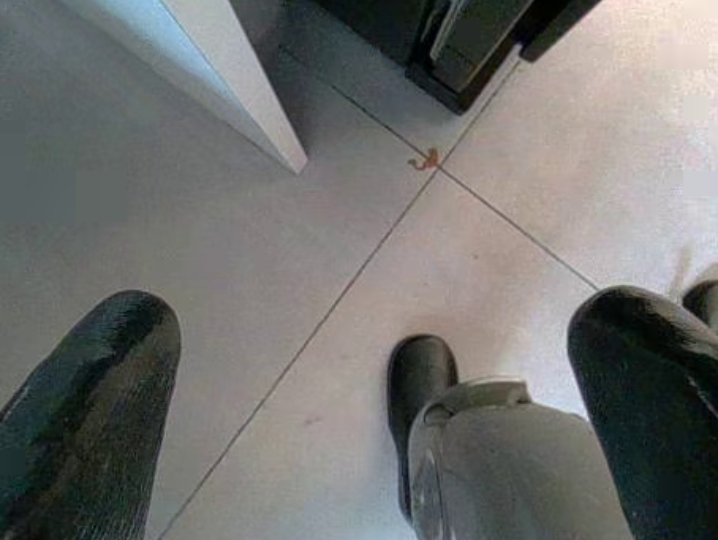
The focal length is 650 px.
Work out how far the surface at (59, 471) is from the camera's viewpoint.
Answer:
5.9 cm.
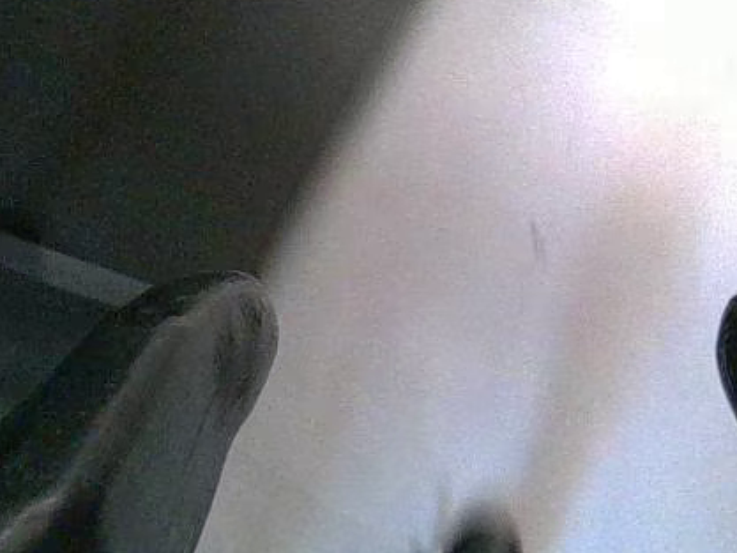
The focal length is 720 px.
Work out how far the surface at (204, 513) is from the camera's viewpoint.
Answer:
8.8 cm.
